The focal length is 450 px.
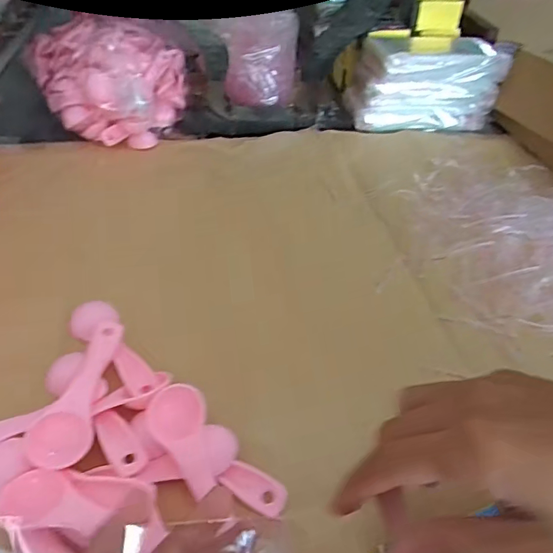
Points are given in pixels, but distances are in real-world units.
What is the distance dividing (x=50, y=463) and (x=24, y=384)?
4.01 inches

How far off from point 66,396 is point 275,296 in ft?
0.621

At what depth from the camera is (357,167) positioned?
0.565 metres

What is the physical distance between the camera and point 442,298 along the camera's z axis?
39.9 centimetres

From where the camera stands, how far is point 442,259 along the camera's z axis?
0.432 metres

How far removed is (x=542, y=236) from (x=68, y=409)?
1.504ft

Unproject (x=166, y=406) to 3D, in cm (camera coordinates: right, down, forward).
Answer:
(-7.0, 8.3, 28.6)

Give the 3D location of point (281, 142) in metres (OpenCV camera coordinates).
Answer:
(0.007, -0.179, 0.600)

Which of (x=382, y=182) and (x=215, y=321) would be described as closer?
(x=215, y=321)

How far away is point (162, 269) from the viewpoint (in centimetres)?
41.4

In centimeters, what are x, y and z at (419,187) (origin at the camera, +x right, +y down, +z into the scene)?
(17.1, -10.6, 53.6)

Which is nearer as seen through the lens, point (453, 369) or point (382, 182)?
point (453, 369)

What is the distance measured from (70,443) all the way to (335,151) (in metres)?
0.452

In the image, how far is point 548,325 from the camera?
0.387 m

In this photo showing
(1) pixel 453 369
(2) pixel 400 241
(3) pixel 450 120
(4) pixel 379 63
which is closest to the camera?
(1) pixel 453 369

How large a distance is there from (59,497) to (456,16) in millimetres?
751

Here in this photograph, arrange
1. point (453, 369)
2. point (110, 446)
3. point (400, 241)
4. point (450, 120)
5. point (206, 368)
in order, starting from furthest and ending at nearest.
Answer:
point (450, 120) → point (400, 241) → point (206, 368) → point (453, 369) → point (110, 446)

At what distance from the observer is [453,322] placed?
38.1cm

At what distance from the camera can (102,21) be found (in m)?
0.632

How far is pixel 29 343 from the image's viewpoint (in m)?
0.355

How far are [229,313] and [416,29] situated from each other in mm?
538

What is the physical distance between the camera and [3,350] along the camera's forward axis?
0.346 meters
